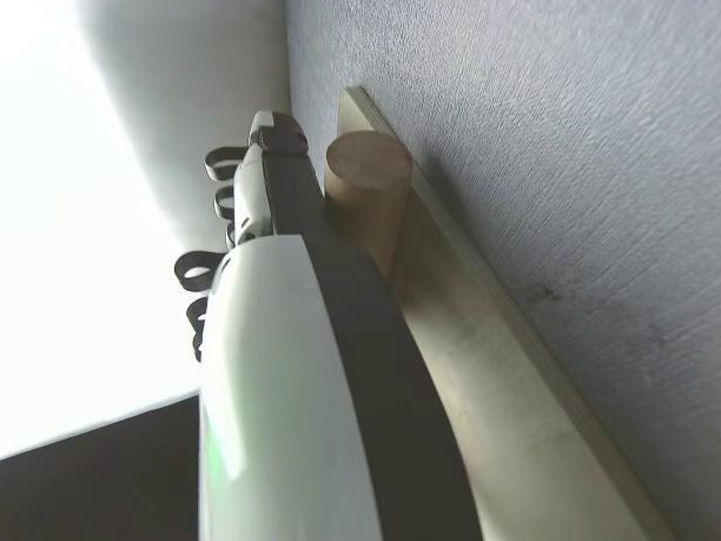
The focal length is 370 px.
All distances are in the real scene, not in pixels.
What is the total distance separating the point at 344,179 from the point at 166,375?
466 millimetres

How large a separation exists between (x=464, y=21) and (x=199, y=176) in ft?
0.743

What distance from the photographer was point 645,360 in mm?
71

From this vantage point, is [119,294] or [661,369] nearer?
[661,369]

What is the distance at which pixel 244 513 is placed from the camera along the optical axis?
0.048 metres

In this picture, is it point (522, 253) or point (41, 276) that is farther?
point (41, 276)

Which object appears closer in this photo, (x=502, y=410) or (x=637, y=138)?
(x=637, y=138)

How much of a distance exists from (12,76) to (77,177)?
6.5 cm

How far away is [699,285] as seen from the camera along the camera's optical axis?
2.30 inches

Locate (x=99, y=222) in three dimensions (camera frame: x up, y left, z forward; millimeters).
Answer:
(35, 189, 272)

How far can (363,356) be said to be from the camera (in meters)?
0.061

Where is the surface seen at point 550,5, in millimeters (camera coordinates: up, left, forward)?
(50, -36, 70)

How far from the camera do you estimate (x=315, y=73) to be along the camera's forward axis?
7.49 inches

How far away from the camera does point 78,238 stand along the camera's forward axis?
0.277m

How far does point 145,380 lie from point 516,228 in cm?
49.9

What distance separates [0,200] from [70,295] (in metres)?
0.104

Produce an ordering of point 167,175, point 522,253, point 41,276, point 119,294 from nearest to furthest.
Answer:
1. point 522,253
2. point 167,175
3. point 41,276
4. point 119,294

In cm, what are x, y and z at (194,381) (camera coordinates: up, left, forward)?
(-15.3, 22.9, 50.7)

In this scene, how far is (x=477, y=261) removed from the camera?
0.109 metres

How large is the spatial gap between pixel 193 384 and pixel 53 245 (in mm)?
297

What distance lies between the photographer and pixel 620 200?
68 millimetres

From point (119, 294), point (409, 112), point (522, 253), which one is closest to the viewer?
point (522, 253)

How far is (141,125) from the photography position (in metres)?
0.229
